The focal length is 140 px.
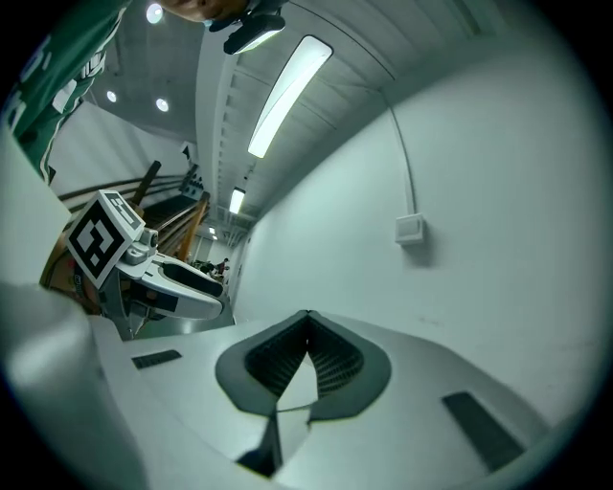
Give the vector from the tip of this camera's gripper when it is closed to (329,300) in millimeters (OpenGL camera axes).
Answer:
(104, -214, -517)

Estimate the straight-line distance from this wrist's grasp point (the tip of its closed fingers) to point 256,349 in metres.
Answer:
0.05

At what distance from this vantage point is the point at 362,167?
2.313ft

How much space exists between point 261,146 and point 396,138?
1142 mm

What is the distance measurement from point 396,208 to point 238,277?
11.458ft

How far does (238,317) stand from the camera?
6.984ft

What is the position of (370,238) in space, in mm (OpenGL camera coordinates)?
(245, 14, -548)

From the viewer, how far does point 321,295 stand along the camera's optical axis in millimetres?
686

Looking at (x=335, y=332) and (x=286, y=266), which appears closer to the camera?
(x=335, y=332)

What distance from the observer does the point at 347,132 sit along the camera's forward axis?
3.181 ft

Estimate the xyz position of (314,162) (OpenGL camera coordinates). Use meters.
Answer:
(0.060, 0.810, -1.350)

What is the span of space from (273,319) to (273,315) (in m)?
0.03

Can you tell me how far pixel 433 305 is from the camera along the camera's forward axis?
11.51 inches

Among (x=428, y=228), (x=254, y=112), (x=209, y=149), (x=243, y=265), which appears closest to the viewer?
(x=428, y=228)

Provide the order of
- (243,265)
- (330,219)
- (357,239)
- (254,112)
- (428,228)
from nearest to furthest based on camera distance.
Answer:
(428,228) < (357,239) < (330,219) < (254,112) < (243,265)

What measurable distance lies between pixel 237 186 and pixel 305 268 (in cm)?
240.5

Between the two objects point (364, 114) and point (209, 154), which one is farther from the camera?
point (209, 154)

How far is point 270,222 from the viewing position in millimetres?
2062

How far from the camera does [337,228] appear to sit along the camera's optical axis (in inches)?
29.31

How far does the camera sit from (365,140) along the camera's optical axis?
747 millimetres

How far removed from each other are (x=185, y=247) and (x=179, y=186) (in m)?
2.77

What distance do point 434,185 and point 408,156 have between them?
195 millimetres

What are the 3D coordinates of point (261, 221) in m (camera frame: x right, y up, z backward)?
(-0.950, 0.412, -2.781)

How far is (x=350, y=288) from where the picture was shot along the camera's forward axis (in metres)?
0.56

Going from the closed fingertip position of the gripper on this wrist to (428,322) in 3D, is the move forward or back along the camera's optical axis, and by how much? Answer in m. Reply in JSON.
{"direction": "forward", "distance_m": 0.180}

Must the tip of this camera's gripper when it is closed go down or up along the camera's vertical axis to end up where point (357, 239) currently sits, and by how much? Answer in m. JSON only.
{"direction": "up", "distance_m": 0.064}

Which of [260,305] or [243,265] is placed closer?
[260,305]
